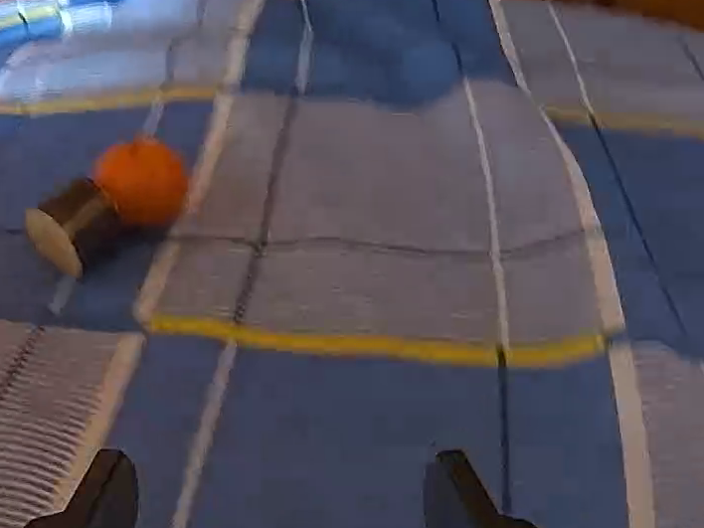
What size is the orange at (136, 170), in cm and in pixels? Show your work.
True size ≈ 4.1 cm
Edge pixels: (117, 144), (174, 219)
Size in the image = √((174 - 117)² + (219 - 144)²) = 94 px
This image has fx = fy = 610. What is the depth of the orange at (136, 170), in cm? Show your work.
Depth = focal length · true size / size in the image = 610 · 4.1 / 94 = 26.6 cm
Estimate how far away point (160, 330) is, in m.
0.223
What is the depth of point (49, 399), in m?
0.204
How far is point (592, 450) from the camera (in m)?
0.167
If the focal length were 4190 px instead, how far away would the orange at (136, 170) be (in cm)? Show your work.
Depth = focal length · true size / size in the image = 4190 · 4.1 / 94 = 182.8 cm
